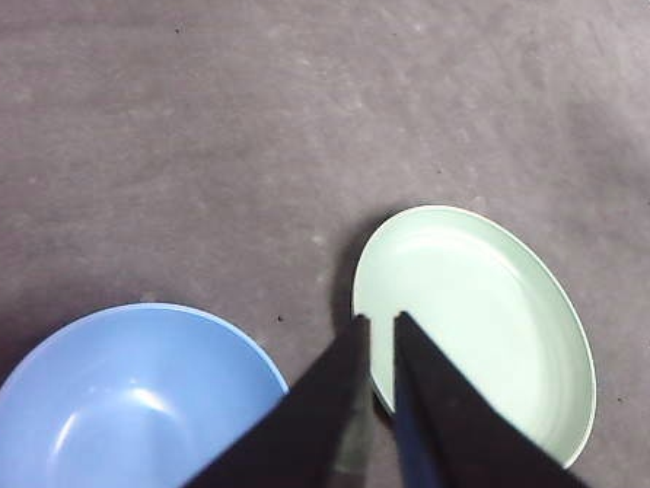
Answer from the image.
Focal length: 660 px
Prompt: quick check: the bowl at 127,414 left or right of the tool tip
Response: left

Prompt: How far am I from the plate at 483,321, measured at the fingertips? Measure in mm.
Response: 384

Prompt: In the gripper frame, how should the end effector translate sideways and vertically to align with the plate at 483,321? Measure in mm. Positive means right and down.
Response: 72, 204

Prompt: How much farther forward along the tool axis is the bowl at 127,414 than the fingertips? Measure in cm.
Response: 16.8

